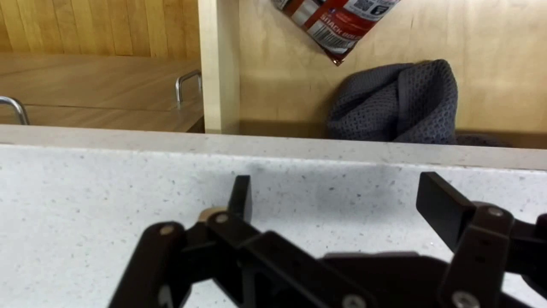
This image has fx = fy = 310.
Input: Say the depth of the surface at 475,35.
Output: ~28.7 cm
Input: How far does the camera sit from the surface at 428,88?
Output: ~28.0 cm
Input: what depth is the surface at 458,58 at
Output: ~29.6 cm
